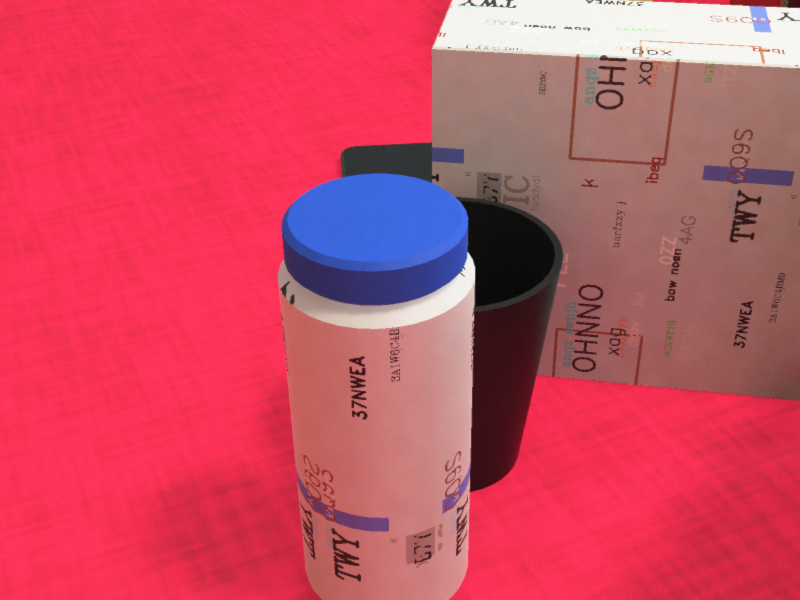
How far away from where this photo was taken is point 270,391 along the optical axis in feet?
1.662

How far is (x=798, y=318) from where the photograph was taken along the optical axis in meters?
0.470

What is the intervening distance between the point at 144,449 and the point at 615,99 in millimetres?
243

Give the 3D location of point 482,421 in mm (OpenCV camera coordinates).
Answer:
(31, 46, 424)

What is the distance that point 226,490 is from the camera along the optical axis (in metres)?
0.454

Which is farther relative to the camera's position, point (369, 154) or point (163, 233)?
point (369, 154)

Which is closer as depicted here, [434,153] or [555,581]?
[555,581]

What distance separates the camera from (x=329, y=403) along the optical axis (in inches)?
13.33

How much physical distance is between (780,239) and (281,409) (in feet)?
0.735

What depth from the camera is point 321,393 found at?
0.338 m

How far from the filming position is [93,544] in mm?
431

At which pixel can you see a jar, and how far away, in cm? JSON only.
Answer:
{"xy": [380, 384], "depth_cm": 33.0}

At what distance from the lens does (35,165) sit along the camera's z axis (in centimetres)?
69.4

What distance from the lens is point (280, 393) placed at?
505mm

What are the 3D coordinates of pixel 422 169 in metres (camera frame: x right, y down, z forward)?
(0.013, -0.078, 0.663)

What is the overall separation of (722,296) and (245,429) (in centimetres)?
21.2

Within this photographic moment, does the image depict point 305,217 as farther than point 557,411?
No

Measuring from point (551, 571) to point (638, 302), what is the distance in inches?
5.02
